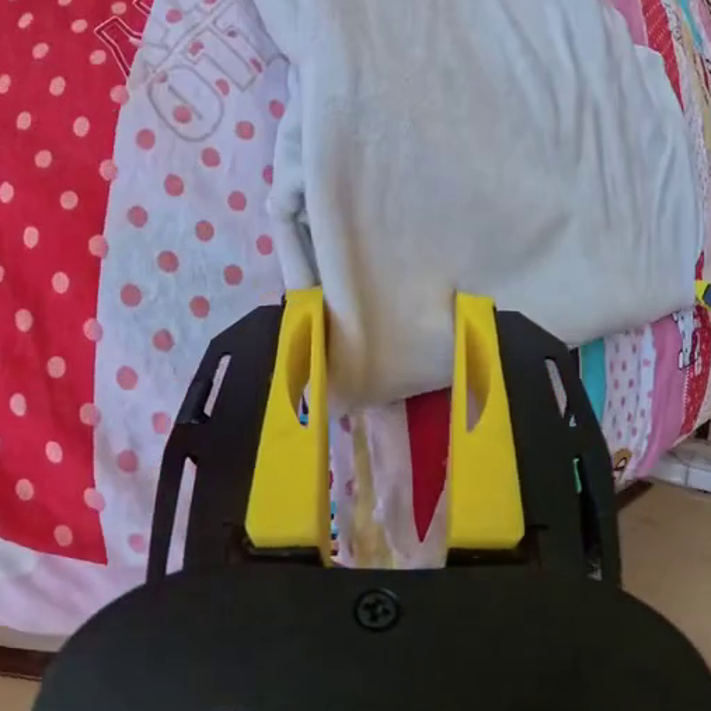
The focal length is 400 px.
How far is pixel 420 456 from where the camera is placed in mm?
215

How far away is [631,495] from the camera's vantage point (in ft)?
5.276

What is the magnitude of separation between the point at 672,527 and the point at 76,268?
2007 mm

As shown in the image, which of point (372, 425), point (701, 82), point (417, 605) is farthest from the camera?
point (701, 82)

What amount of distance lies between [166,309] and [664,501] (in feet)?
7.116

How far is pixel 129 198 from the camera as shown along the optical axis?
14.2 centimetres

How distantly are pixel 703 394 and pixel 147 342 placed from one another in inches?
26.54

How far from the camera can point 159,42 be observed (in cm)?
13.3

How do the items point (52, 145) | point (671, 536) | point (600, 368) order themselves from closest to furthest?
point (52, 145) < point (600, 368) < point (671, 536)

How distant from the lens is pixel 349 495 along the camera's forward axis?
19.7 cm

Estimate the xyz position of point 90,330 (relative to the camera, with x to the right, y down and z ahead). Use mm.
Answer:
(-107, -7, 141)

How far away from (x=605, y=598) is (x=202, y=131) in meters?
0.201

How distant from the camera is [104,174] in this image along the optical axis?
0.136 metres

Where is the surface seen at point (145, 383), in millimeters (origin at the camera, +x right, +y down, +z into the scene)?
(-86, 13, 151)

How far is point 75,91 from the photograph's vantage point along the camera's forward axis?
0.399 feet

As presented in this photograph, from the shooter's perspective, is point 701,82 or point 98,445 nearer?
point 98,445

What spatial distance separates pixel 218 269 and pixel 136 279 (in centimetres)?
3.5

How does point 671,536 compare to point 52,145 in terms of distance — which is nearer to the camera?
point 52,145

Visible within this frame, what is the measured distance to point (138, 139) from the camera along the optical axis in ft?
0.453

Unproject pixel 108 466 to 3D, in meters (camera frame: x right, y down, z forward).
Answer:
(-0.100, 0.047, 0.142)

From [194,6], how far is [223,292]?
0.474 feet

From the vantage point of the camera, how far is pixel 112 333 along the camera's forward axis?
145 mm

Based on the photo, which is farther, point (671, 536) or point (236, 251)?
point (671, 536)
